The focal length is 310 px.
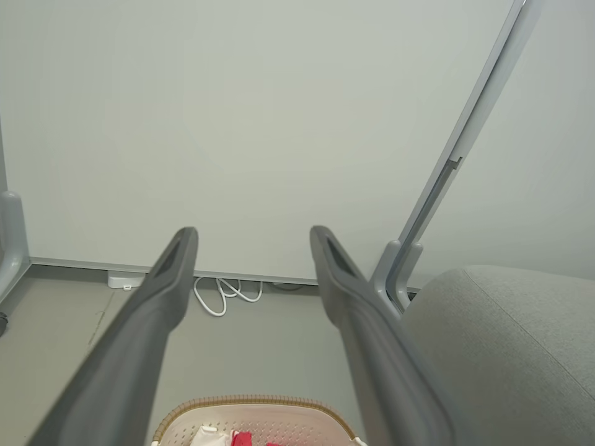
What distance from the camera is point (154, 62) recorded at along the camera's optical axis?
1.715 feet

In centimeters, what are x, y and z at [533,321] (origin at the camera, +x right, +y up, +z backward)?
(36.8, -15.4, -50.5)

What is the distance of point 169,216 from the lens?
0.68 meters

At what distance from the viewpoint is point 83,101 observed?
20.46 inches

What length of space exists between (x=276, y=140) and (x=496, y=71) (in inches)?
20.88

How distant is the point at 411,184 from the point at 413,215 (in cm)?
10.1

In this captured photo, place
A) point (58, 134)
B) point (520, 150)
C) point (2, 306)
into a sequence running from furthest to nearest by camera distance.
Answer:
point (520, 150) → point (2, 306) → point (58, 134)

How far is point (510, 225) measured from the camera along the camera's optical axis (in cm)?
97.1

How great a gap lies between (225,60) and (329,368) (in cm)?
71.4

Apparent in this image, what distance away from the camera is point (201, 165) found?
0.64 meters

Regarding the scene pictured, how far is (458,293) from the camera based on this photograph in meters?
0.61

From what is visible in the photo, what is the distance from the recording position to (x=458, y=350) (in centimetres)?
56.0

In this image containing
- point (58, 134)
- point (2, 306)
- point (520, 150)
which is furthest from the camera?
point (520, 150)

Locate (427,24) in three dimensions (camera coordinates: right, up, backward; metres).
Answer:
(0.263, 0.402, -0.619)

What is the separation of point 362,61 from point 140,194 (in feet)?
1.80

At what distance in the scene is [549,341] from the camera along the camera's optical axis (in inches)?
18.57

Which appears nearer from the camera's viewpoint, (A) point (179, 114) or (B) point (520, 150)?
(A) point (179, 114)

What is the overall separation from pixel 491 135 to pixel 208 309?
0.84 meters

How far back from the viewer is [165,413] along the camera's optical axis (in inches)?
20.81

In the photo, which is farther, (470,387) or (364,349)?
(470,387)

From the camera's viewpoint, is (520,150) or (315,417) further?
(520,150)

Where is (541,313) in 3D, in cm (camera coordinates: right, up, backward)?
(38.9, -14.5, -51.8)

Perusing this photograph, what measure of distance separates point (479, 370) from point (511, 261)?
2.232 feet
